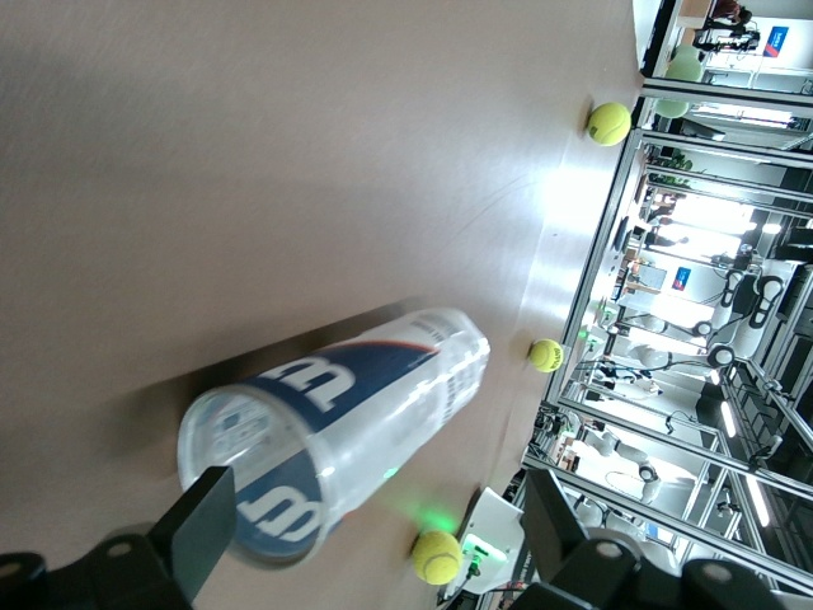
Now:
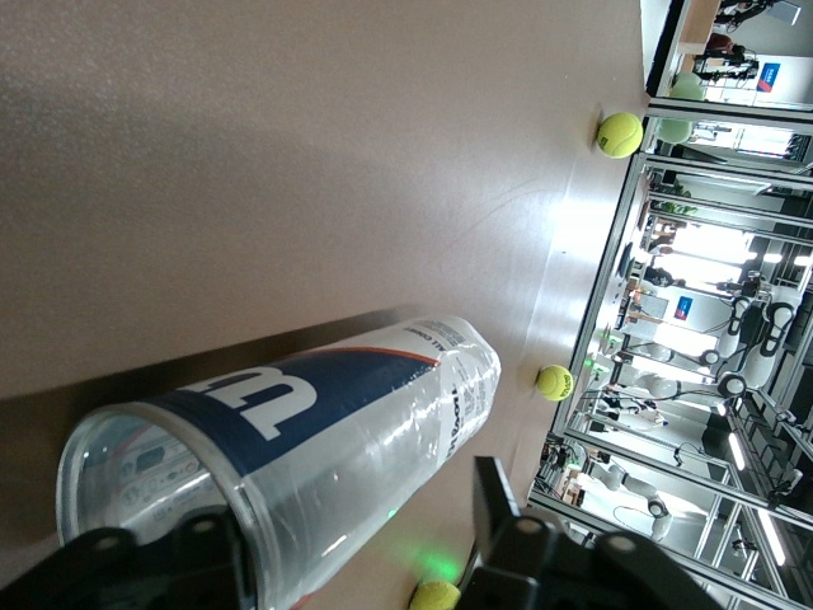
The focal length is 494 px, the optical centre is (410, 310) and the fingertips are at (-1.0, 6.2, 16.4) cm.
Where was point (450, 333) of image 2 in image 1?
[447, 325]
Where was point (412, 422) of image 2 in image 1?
[417, 398]
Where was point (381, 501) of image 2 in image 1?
[394, 456]
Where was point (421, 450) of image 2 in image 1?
[423, 419]
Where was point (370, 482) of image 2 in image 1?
[389, 441]
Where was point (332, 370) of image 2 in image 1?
[361, 359]
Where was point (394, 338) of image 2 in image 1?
[403, 332]
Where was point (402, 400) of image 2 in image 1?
[411, 382]
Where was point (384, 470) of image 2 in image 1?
[397, 433]
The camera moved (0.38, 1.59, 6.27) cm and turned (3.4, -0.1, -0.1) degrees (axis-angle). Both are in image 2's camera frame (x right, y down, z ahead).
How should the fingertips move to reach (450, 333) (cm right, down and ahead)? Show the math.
Same point in image 1: (447, 325)
Lens distortion: small
Corrected for the turn = (447, 325) rotated by (-3.4, 0.1, 0.1) degrees = (448, 354)
Parallax in y = 354 − 333 = 21 px
Pixels from centre = 354 − 310 = 44 px
Depth = (focal length × move down − pixels from centre × move ahead) / parallax = (494 × 1.59 − 44 × 6.27) / 21 = (785.46 − 275.88) / 21 = 509.58 / 21 = 24.3 cm
Right of the camera = (x − centre x) × depth / focal length = (450 − 410) × 24.3 / 494 = 2.0 cm
Down from the camera = (y − centre y) × depth / focal length = (333 − 310) × 24.3 / 494 = 1.1 cm
Offset = (right, down, depth) − fingertips = (2.0, 1.1, 24.3) − (-1.0, 6.2, 16.4) = (3.0, -5.1, 7.9) cm
Between the fingers? no
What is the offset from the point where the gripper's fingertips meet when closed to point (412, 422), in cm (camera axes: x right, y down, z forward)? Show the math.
Same point in image 1: (417, 398)
Lens distortion: small
Corrected for the turn = (417, 398) rotated by (-3.4, 0.1, 0.1) degrees = (418, 429)
Parallax in y = 429 − 422 = 7 px, too small to triangulate
Estimated depth ≈ 18.2 cm
Right of the camera = (x − centre x) × depth / focal length = (412 − 410) × 18.2 / 494 = 0.1 cm
Down from the camera = (y − centre y) × depth / focal length = (422 − 310) × 18.2 / 494 = 4.1 cm
Offset = (right, down, depth) − fingertips = (0.1, 4.1, 18.2) − (-1.0, 6.2, 16.4) = (1.1, -2.1, 1.8) cm
Between the fingers? no
